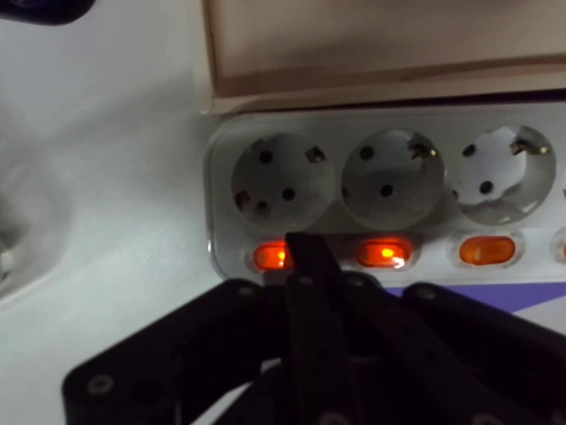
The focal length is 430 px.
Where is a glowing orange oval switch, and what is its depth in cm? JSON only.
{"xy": [269, 255], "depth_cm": 17.3}
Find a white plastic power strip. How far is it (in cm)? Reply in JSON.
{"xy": [447, 222], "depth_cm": 16.9}
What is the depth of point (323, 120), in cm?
16.0
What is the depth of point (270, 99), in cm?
16.7
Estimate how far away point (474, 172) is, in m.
0.179
